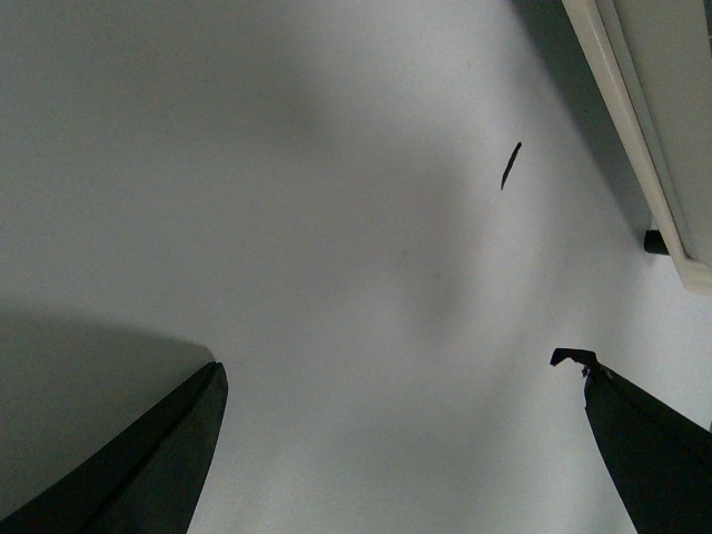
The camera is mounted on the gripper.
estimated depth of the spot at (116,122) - 0.081 metres
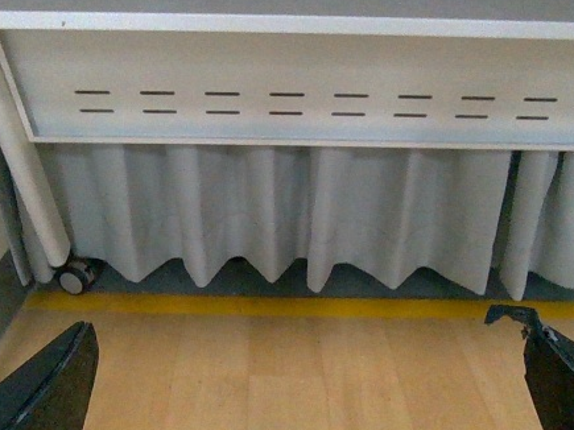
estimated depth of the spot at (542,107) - 0.779 metres
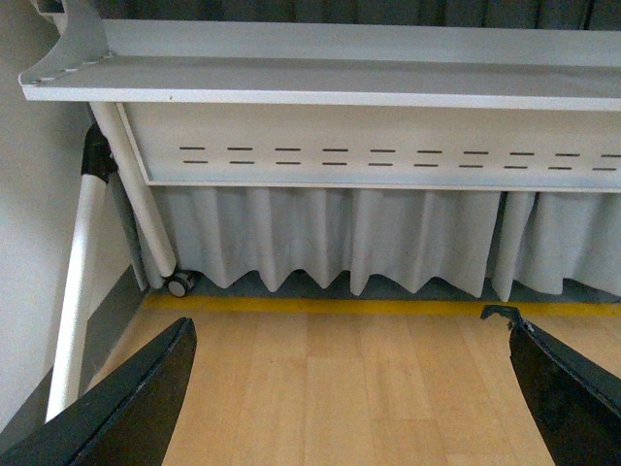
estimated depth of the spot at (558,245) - 0.860 metres
